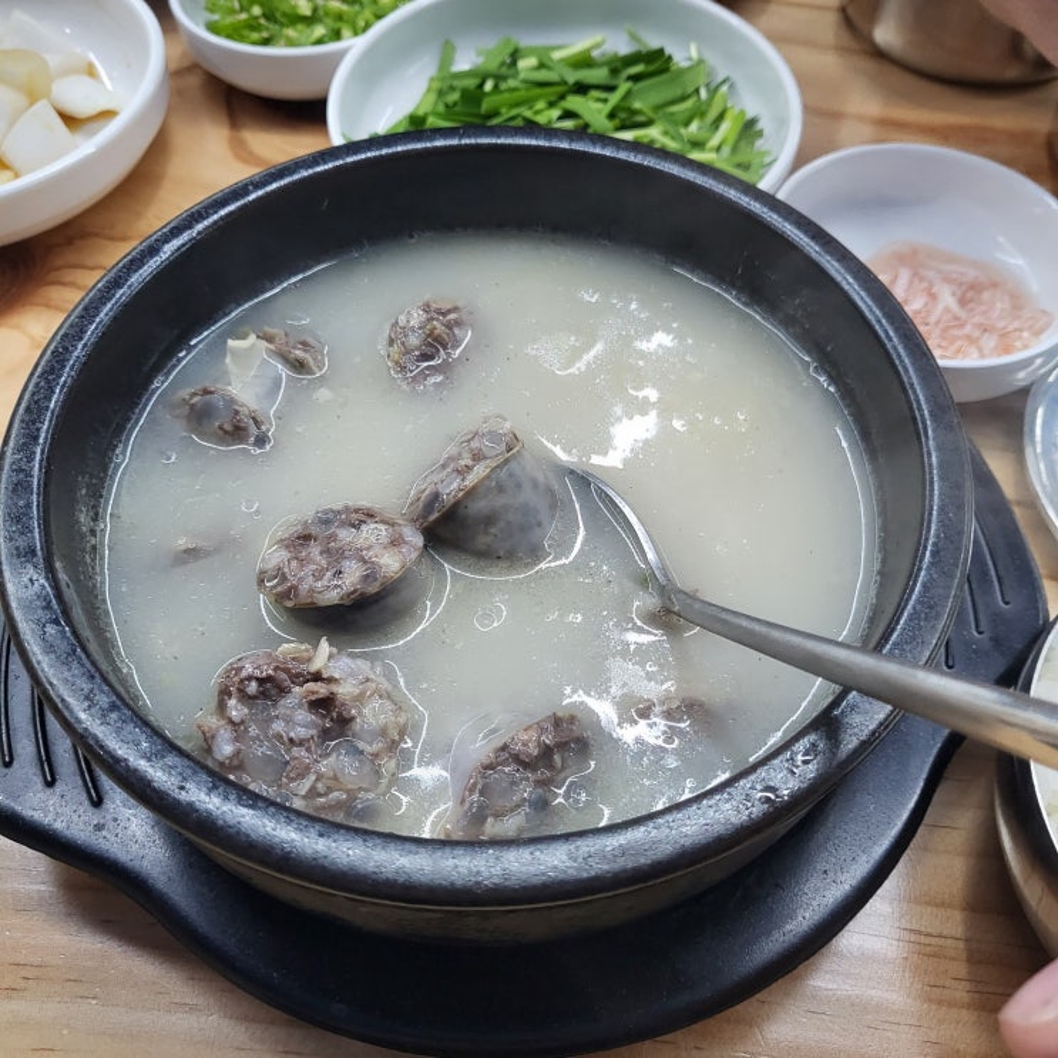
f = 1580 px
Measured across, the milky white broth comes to 14.3 centimeters.
